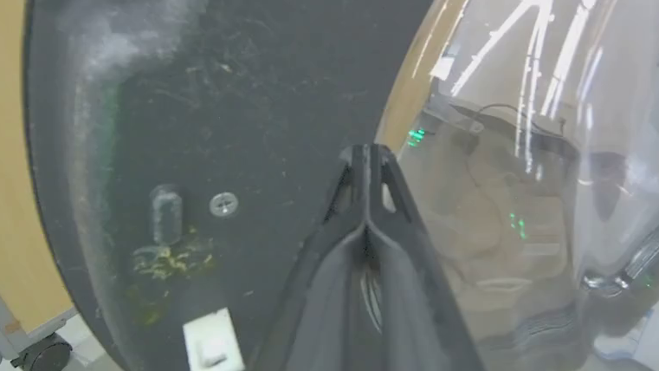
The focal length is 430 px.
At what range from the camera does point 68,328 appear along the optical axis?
0.76 meters

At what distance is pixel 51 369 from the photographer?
734mm

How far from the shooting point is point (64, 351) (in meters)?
0.75

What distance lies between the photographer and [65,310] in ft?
2.41

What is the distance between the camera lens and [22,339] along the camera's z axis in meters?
0.70

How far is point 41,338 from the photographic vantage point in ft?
2.37
